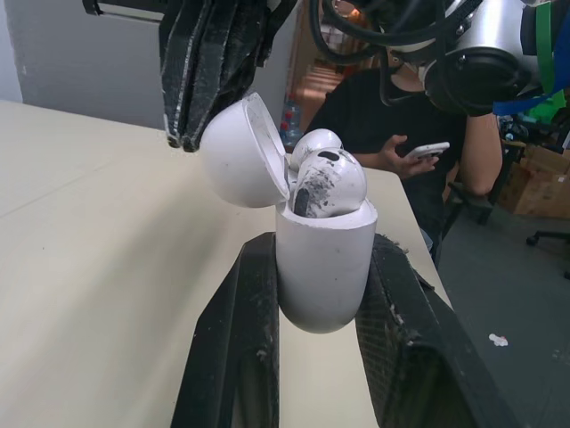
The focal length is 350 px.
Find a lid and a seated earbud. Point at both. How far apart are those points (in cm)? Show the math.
Lid: at (242, 151), depth ≈ 6.3 cm
Seated earbud: at (331, 182), depth ≈ 6.5 cm
Difference in the image plane ≈ 1.7 cm
Depth difference = 6.5 − 6.3 = 0.2 cm
Straight-line distance = √(difference in the image plane² + depth difference²) = √(1.7² + 0.2²) = 1.7 cm
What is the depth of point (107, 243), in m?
0.290
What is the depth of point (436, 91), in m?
0.240
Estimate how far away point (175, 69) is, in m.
0.082
